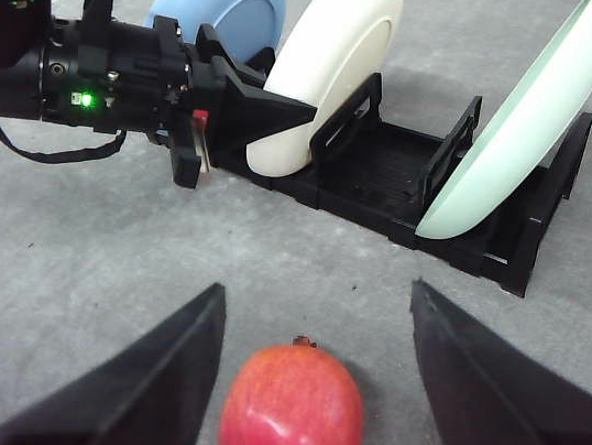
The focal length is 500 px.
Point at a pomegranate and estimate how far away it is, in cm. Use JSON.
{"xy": [291, 395], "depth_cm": 24.7}
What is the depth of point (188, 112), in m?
0.315
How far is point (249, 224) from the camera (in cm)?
43.1
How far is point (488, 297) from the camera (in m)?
0.350
